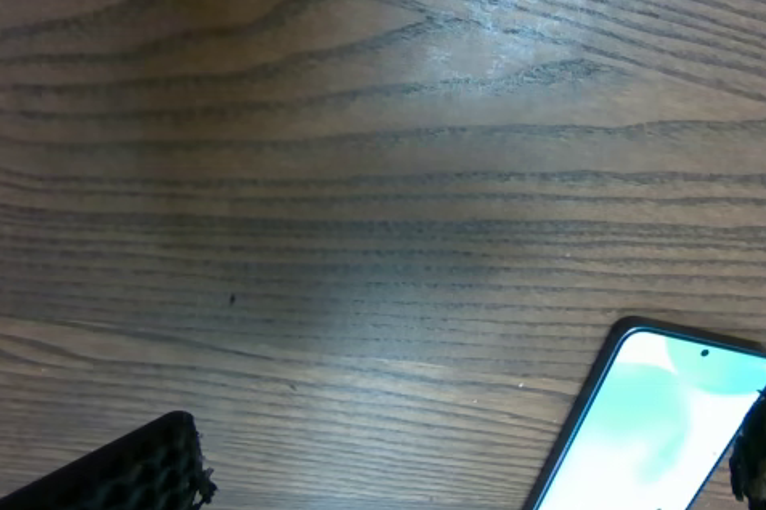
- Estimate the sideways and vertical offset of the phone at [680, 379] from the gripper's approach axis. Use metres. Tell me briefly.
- Move 0.092 m right and 0.065 m down.
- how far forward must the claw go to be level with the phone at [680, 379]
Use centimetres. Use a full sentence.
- Along the tool axis, the phone at [680, 379] sits beyond the tool tip by 9.7 cm.
